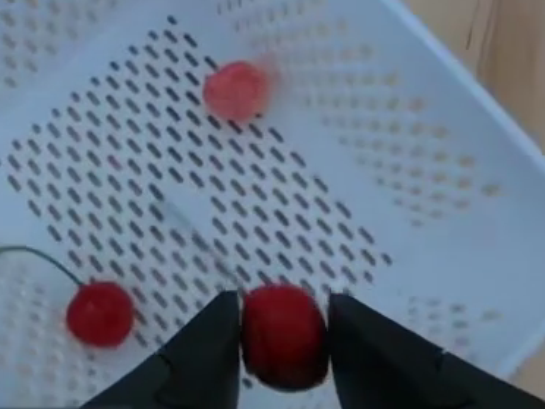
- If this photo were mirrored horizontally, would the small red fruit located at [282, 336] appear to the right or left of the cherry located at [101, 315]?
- Left.
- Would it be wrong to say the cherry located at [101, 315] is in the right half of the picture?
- Yes.
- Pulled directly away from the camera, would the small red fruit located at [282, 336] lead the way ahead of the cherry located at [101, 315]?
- No.
